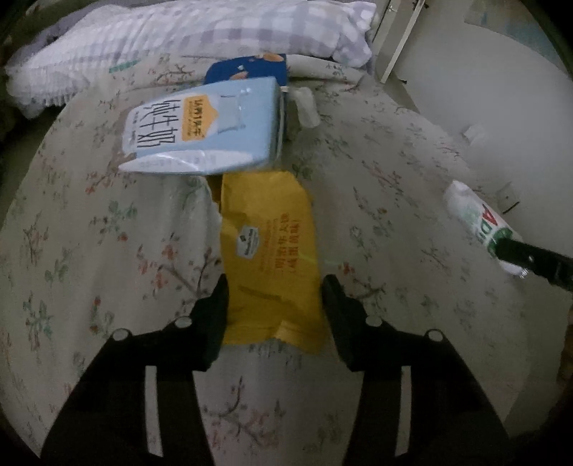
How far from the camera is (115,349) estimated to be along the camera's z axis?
0.169 ft

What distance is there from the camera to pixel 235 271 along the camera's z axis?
11.9 centimetres

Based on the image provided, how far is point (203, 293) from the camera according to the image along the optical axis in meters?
0.121

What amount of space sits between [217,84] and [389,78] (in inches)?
86.76

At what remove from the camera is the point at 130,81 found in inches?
7.47

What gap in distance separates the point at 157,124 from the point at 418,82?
6.237 ft

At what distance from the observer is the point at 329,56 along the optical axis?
0.702ft

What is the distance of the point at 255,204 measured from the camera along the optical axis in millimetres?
141

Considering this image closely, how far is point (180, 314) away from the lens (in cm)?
11.2

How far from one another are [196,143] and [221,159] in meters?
0.018

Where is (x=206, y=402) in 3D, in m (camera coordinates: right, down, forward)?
(-0.040, 0.098, 0.089)

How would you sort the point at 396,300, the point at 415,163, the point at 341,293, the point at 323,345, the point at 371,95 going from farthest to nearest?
the point at 371,95 > the point at 415,163 > the point at 396,300 > the point at 323,345 > the point at 341,293

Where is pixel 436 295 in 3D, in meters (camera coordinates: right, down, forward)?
(0.142, 0.063, 0.154)

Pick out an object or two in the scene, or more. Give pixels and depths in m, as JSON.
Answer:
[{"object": "yellow packet", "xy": [269, 251], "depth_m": 0.127}, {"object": "floral bedspread", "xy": [107, 251], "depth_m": 0.117}]

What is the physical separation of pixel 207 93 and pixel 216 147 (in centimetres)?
3.5

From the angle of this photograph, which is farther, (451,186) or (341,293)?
(451,186)

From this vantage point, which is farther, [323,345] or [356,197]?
[356,197]

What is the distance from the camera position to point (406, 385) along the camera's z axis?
108 millimetres
